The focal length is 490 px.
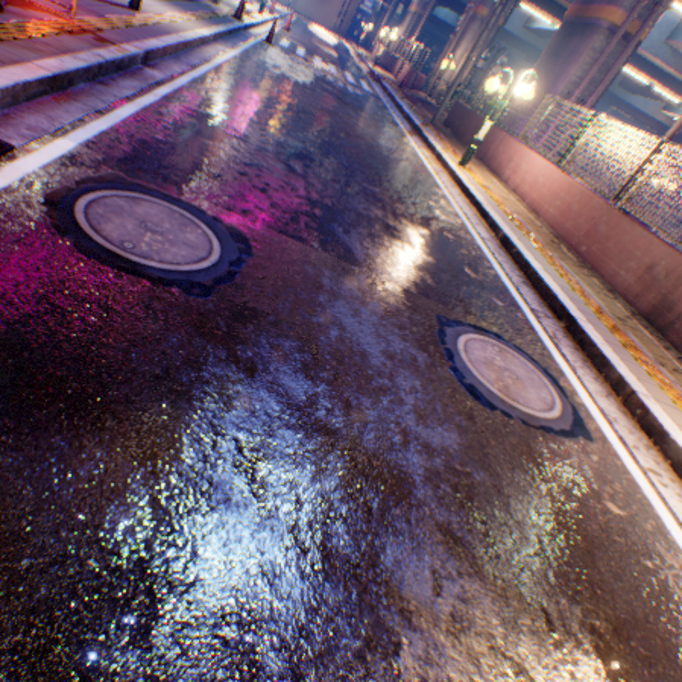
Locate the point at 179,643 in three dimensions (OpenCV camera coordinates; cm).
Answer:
(-53, 98, 156)

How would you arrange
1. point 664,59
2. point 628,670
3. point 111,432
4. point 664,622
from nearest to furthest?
point 111,432, point 628,670, point 664,622, point 664,59

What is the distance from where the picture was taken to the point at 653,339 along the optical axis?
7157 mm

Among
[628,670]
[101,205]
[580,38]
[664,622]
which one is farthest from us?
[580,38]

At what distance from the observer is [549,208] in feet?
35.9

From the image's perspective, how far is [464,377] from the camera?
13.1 ft

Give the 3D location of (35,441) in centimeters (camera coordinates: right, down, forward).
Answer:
(-120, 39, 183)

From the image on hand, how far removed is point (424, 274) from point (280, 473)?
145 inches

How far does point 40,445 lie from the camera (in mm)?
1822

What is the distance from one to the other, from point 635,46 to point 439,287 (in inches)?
601

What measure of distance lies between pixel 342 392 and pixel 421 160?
33.3ft

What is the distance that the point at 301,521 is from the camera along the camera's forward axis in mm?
2159

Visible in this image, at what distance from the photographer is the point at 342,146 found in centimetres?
887

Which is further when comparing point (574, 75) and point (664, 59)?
point (664, 59)

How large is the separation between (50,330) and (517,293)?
225 inches

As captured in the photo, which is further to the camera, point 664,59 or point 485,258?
point 664,59

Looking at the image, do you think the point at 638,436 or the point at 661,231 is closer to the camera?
the point at 638,436

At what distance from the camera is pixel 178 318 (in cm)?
283

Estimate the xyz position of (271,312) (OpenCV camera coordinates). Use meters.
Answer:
(-0.50, -0.20, 3.37)

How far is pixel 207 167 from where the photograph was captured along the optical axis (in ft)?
16.2

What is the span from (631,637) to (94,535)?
8.72 feet

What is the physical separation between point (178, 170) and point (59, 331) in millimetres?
2732

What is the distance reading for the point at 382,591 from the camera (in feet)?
6.86
